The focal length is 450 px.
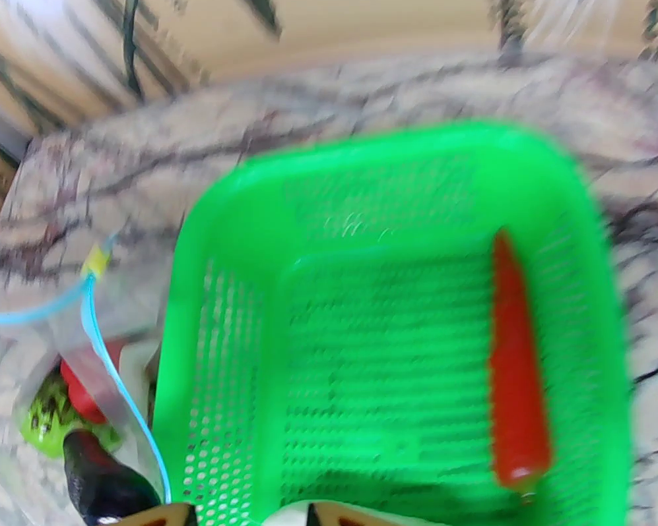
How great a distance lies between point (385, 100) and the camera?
16.39 inches

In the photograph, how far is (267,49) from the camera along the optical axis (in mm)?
478

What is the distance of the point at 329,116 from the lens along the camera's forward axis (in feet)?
1.399

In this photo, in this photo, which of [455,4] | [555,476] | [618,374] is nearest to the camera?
[618,374]

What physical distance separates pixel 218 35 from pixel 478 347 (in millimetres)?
431

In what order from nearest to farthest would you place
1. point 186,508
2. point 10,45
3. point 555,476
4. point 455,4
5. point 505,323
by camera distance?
point 186,508, point 555,476, point 505,323, point 455,4, point 10,45

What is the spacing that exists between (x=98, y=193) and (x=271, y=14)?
0.298 metres

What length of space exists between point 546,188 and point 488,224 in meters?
0.071

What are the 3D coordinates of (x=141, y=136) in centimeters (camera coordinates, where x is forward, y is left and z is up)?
(50.4, 23.0, 16.1)

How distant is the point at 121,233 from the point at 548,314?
0.417 meters

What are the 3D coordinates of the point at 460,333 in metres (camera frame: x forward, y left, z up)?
(0.305, -0.095, -0.049)

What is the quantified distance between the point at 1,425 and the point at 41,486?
0.352ft

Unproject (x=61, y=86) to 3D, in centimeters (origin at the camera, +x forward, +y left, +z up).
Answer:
(52.8, 38.4, 26.9)

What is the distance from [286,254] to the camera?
34.9cm

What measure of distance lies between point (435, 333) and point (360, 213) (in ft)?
0.333

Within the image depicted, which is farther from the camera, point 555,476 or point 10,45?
point 10,45

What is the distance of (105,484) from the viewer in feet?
0.510

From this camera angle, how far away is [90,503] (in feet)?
0.484

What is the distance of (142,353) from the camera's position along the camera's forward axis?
0.371 meters

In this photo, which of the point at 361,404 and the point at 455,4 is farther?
the point at 455,4

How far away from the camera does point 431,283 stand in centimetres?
32.6

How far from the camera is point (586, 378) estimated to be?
0.207m
